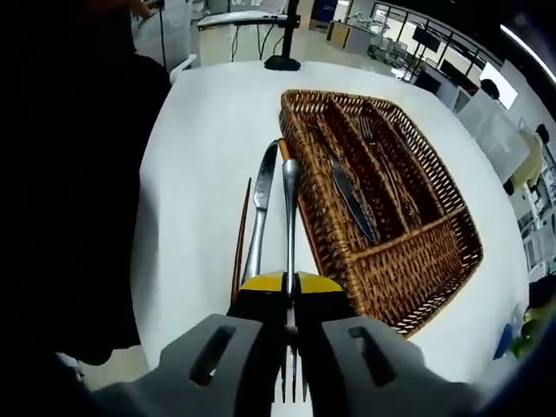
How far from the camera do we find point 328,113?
0.954 feet

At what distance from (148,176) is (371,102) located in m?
0.395

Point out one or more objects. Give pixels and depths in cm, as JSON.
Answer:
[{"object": "wicker tray", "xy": [434, 261], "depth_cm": 18.9}, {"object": "thin brown stick", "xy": [241, 234], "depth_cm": 19.1}, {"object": "white table", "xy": [200, 156], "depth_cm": 23.9}, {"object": "knife", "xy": [258, 208], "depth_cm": 21.0}]

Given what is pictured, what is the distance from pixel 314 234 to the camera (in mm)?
194

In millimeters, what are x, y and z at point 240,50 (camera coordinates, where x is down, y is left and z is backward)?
(-2702, 896, -2624)

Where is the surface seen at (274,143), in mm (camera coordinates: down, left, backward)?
(-74, 20, -265)

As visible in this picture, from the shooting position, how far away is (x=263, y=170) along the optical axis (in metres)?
0.239

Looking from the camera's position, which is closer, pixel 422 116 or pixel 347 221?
pixel 347 221

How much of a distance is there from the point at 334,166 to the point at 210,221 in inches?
6.87

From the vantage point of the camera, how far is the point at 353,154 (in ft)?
0.811

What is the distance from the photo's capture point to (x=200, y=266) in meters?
0.167

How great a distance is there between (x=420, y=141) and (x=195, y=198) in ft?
1.268

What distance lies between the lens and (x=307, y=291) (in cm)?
8.5

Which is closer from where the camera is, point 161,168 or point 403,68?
point 161,168

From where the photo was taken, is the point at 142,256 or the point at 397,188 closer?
the point at 142,256

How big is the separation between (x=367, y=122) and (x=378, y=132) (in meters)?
0.030

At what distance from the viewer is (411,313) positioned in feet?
0.485

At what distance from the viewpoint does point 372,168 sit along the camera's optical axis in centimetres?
21.3
